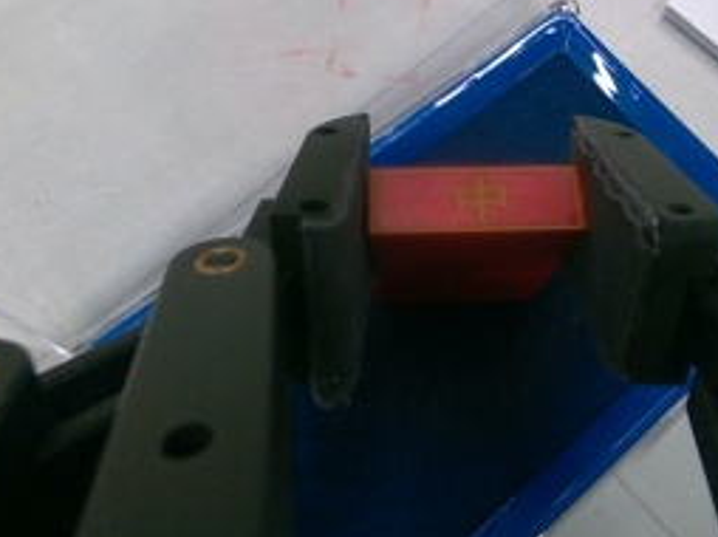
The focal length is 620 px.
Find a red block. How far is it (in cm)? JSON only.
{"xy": [473, 227], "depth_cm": 9.9}
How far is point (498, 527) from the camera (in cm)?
11.4
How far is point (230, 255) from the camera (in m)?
0.079
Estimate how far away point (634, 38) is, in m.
0.165
